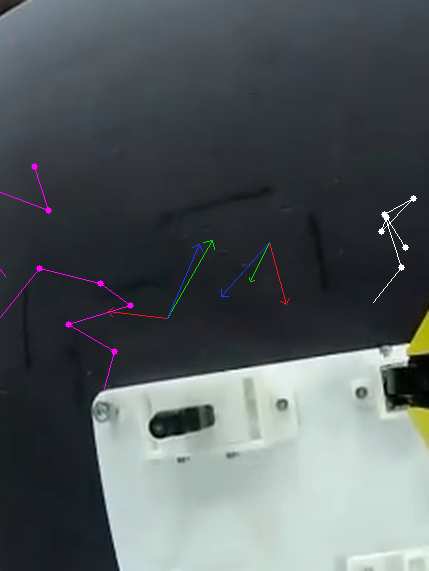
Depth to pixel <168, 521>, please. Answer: 6.1 in
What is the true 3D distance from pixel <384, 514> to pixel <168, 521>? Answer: 3.7 in
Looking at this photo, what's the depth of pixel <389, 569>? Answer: 4.8 in
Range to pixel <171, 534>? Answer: 6.0 in
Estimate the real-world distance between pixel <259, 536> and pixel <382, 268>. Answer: 5.1 in
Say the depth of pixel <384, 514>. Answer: 5.2 in
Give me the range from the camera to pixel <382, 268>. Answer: 6.6 in
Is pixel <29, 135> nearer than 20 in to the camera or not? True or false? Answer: true
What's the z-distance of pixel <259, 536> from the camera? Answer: 5.6 in
